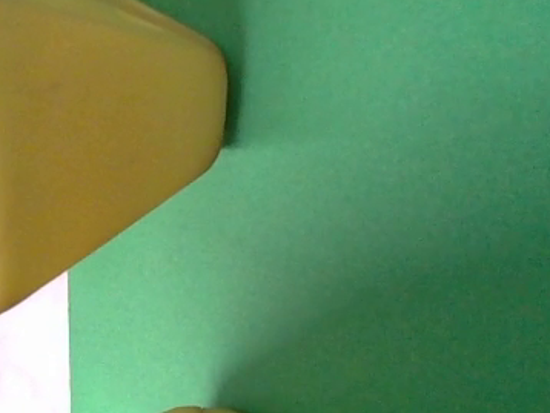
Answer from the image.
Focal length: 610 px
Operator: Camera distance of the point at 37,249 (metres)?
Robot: 0.059
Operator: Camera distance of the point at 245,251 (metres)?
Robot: 0.084
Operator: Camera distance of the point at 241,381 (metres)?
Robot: 0.088
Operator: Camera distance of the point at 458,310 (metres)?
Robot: 0.067
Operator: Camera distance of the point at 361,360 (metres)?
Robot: 0.075
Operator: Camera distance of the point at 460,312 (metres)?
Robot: 0.067
